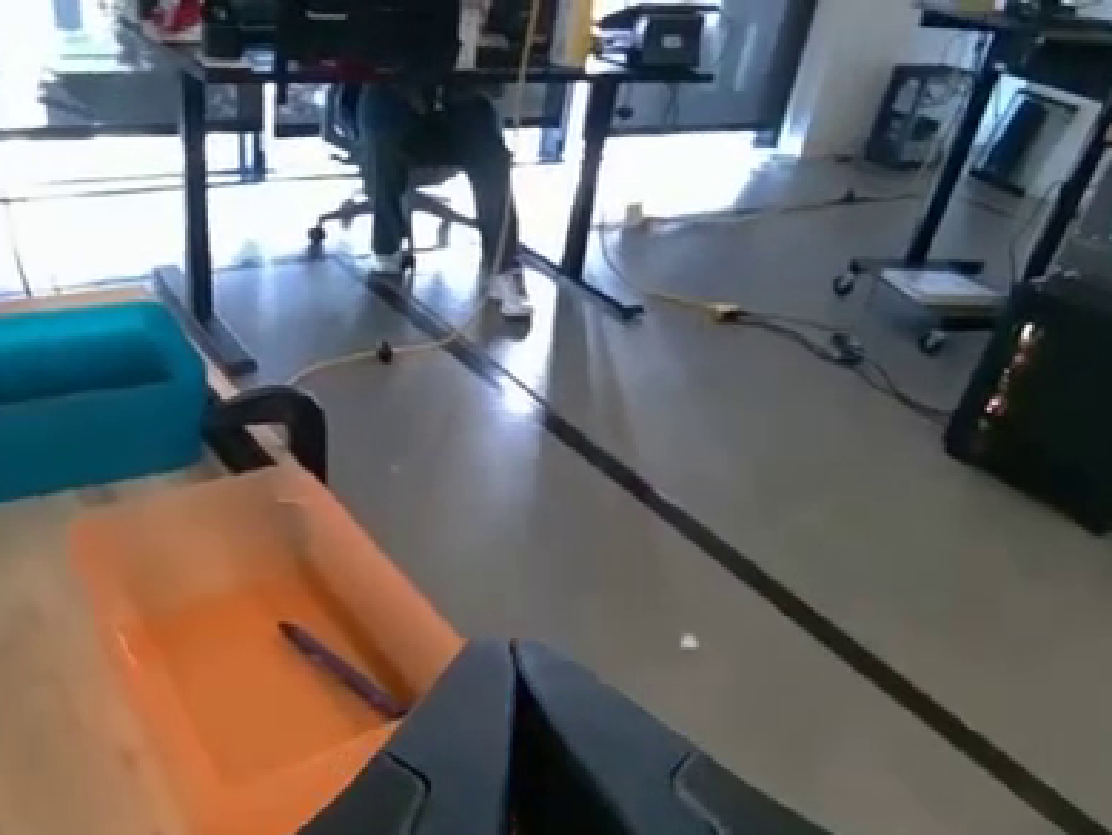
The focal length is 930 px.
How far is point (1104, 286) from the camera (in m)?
2.25
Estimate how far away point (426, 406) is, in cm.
254.0
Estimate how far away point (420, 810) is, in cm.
6.5
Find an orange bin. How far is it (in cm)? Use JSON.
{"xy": [226, 557], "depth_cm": 50.0}
